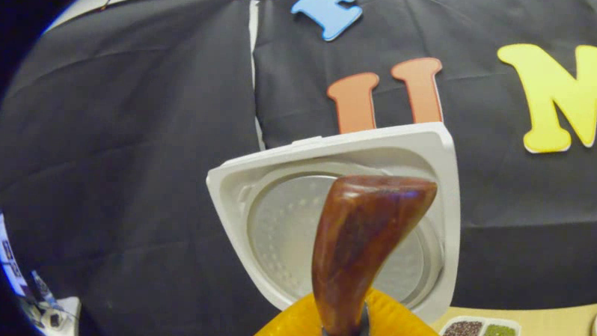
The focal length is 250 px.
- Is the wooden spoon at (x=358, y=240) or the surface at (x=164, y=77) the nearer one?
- Of the wooden spoon at (x=358, y=240) and the surface at (x=164, y=77), the camera is closer to the wooden spoon at (x=358, y=240).
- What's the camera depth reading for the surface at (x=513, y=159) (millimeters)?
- The range from the camera to the surface at (x=513, y=159) is 396 millimeters.
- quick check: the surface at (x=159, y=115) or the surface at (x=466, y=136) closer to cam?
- The nearer to the camera, of the surface at (x=159, y=115) and the surface at (x=466, y=136), is the surface at (x=466, y=136).
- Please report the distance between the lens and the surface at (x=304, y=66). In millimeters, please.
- The camera sees the surface at (x=304, y=66) at a depth of 709 millimeters.
